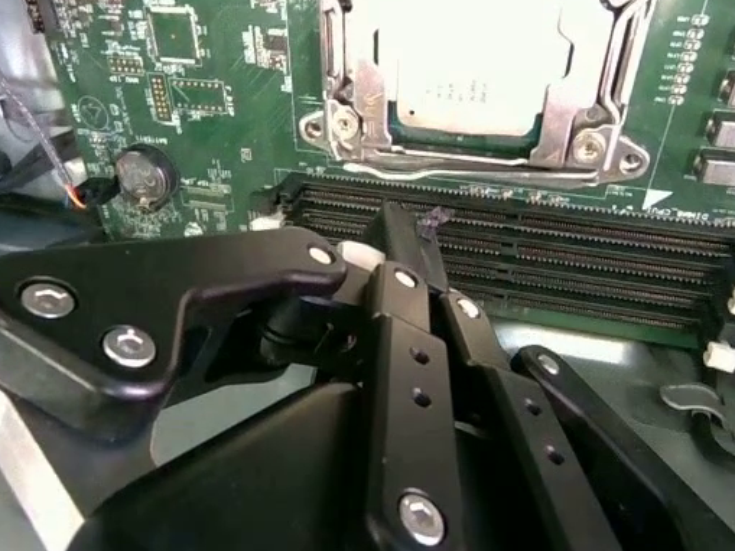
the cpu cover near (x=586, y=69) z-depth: 0.145m.
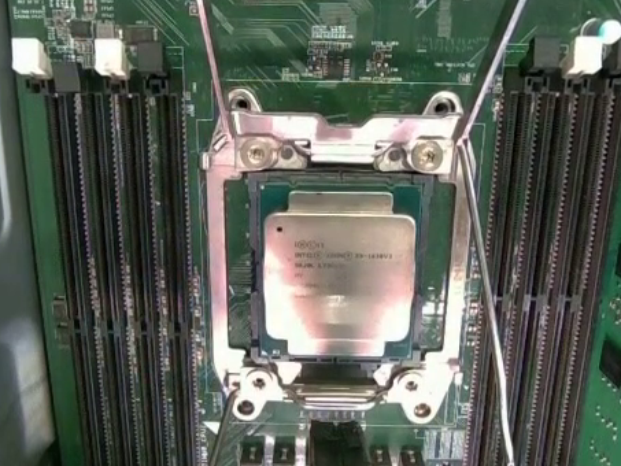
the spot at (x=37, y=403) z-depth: 0.173m.
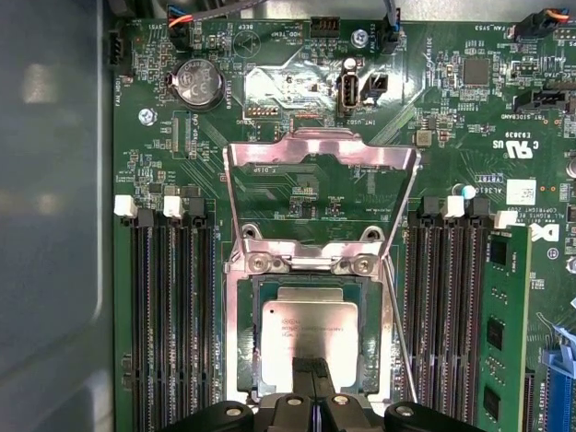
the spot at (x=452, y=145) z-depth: 0.161m.
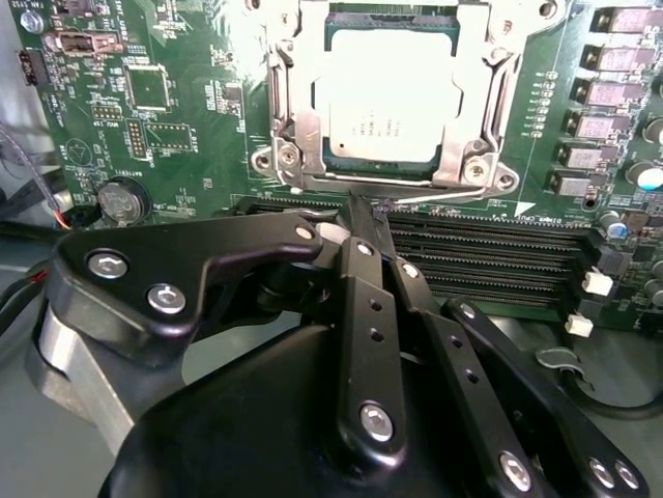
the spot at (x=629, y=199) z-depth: 0.148m.
